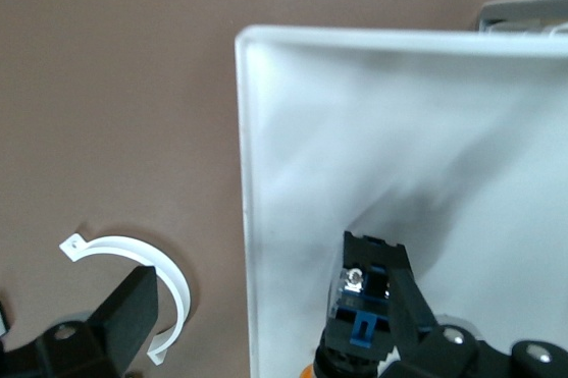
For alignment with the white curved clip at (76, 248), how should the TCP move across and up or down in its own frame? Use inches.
Shift 10.0 inches to the left and 4.3 inches down.

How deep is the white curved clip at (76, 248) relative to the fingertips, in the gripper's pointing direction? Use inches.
Something like 11.5 inches.

